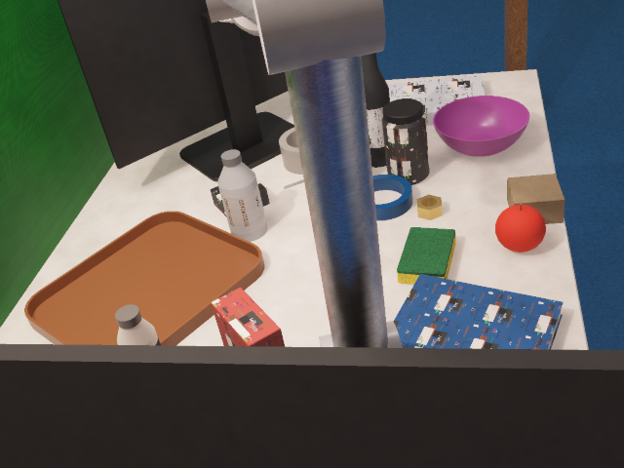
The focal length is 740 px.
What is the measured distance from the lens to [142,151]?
1324mm

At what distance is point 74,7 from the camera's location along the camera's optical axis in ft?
3.77

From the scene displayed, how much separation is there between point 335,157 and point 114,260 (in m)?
0.79

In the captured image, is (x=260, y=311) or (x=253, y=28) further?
(x=253, y=28)

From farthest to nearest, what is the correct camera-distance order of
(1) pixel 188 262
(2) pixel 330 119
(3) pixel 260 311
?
(1) pixel 188 262
(3) pixel 260 311
(2) pixel 330 119

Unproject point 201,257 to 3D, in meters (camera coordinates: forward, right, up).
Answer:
(1.180, -0.177, -0.038)

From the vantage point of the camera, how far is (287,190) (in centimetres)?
130.7

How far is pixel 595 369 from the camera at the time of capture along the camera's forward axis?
0.55m

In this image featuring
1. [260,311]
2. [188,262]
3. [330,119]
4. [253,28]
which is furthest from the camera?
[188,262]

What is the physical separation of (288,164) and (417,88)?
13.26 inches

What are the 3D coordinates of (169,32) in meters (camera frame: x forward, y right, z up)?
(1.261, -0.244, 0.344)

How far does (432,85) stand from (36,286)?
0.84 metres

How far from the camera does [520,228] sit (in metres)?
1.04

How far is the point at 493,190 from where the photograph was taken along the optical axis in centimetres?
121.2

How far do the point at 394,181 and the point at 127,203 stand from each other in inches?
19.36

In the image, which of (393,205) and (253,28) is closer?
(253,28)

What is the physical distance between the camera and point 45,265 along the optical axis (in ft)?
4.05

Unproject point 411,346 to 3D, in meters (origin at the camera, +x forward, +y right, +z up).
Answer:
(0.933, 0.126, -0.142)

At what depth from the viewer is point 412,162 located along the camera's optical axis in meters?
1.23

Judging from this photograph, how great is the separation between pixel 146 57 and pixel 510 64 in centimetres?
169.0

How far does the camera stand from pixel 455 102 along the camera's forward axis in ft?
4.46

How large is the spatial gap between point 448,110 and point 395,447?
84.2cm
